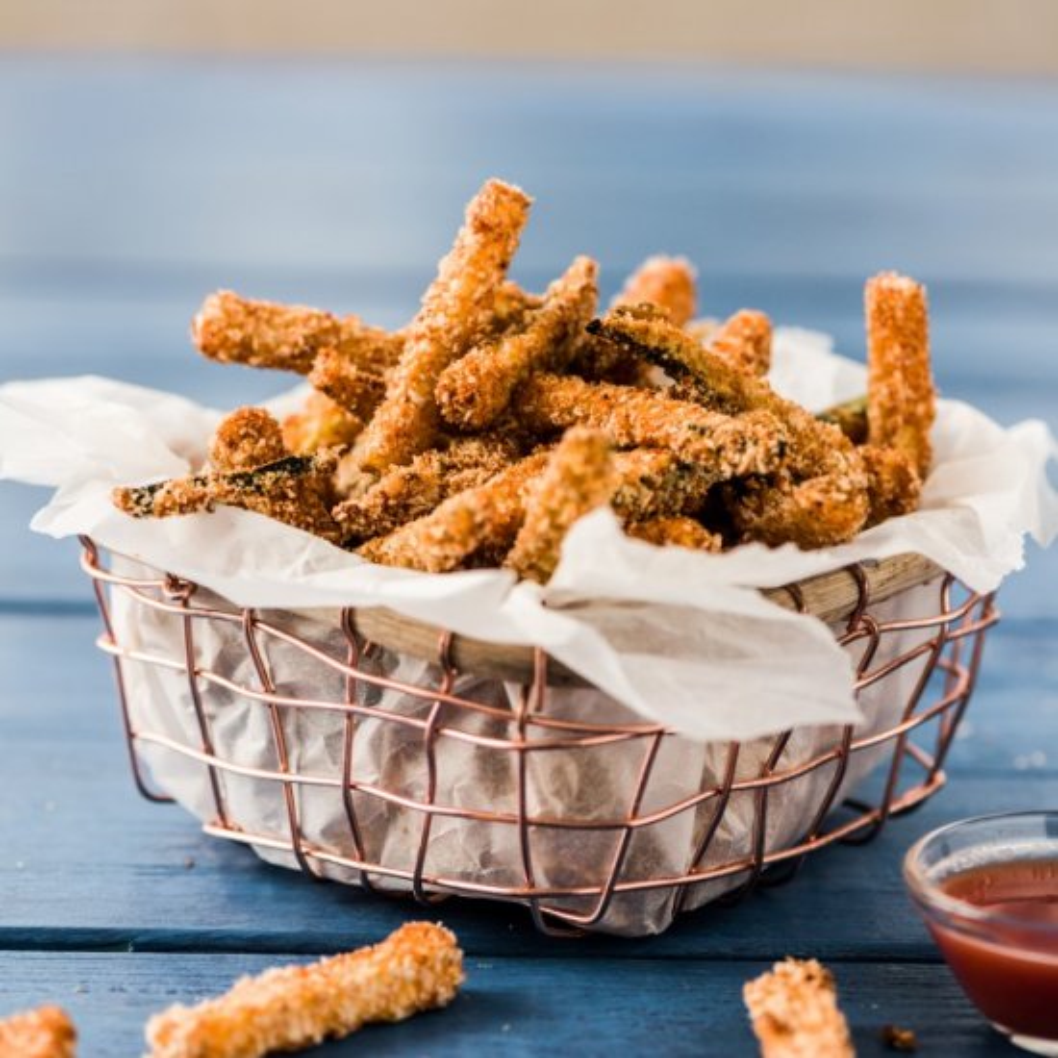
How far does the basket rim @ <543, 668> lie from the point of view of this shot? [m] Tell me briefly.

Roughly 0.619 metres from the viewpoint.

Straight-line distance, the breaded zucchini stick @ <447, 327> to the copper wire basket @ <529, 747>? [m] Tell me briefly.

Just about 0.125 metres.

What's farther from the viewpoint: the surface at <49, 658> or the copper wire basket @ <529, 747>? Tell me briefly.

The surface at <49, 658> is the farther one.

What's the z-distance of the breaded zucchini stick @ <447, 327> from the camera? [m] Tell me briefly.

Somewhere near 0.698 metres.

Depth to the surface at <547, 360>, please. [m] Tell me briefly.

About 0.711 metres from the camera.

Guess how far the surface at <705, 851> is from the lens. [m] Tell me briefly.

It's about 0.667 metres away.

